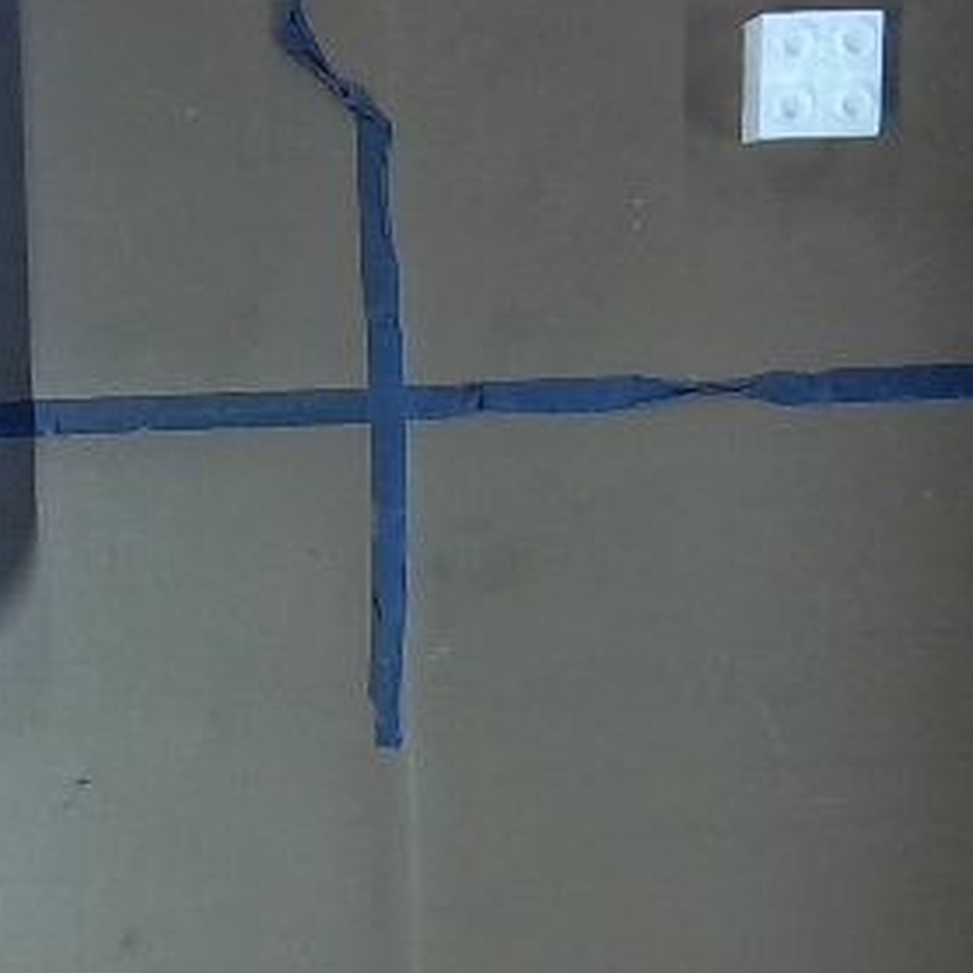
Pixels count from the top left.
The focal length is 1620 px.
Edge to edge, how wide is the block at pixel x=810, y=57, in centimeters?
Best guess: 3 centimeters.
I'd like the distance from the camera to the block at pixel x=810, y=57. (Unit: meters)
0.42 meters.
